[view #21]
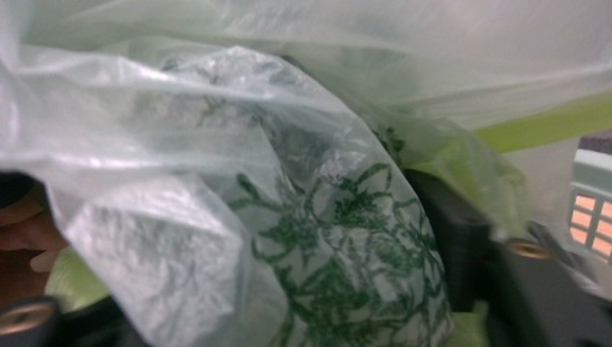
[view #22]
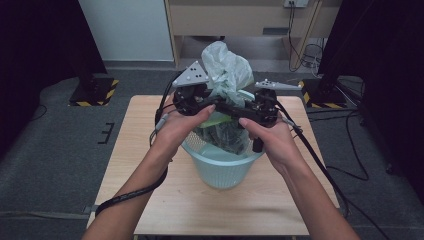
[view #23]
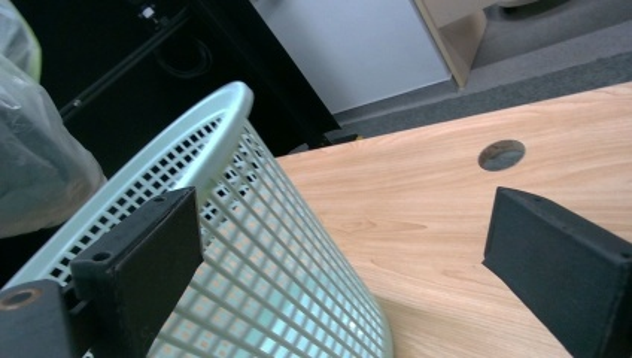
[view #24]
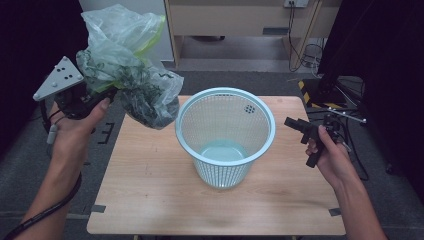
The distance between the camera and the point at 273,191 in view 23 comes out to 19.4 centimetres.
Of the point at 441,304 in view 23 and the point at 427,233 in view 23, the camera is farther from the point at 427,233 in view 23.
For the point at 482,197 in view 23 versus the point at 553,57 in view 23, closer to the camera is the point at 482,197 in view 23.
